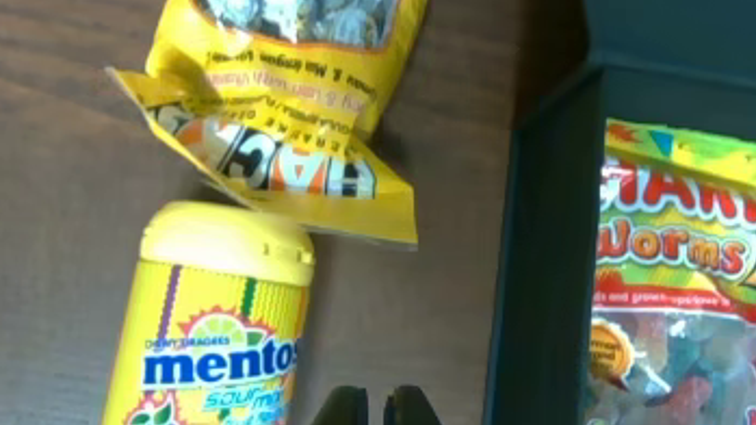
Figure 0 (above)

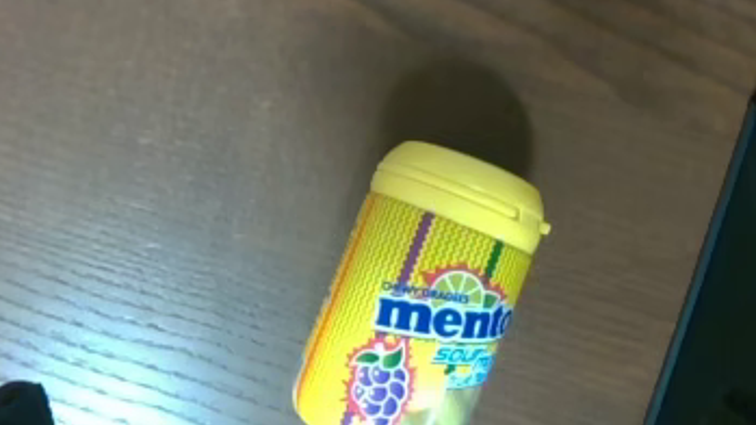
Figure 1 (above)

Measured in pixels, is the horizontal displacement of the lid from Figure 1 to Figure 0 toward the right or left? left
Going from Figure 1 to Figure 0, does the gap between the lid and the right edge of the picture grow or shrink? grow
